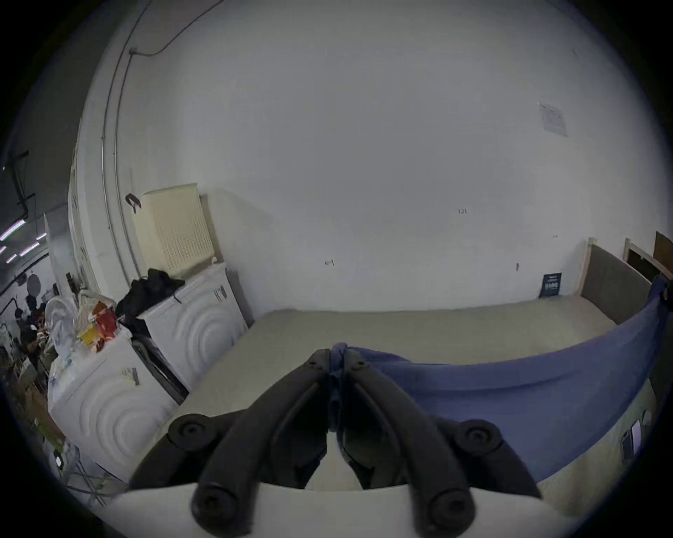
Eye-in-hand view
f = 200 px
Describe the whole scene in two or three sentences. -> A black gripper holds one end of a blue cloth stretched above a wide beige surface that looks like a bed. A plain white wall stands behind it, and two white cabinets with round embossed patterns sit to the left. Assorted clutter fills the far left of the room.
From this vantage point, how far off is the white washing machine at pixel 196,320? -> 786 millimeters or so.
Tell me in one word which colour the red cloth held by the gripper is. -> Blue
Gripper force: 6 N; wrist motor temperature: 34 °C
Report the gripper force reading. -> The gripper force is 6 N.
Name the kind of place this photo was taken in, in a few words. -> A cluttered indoor room
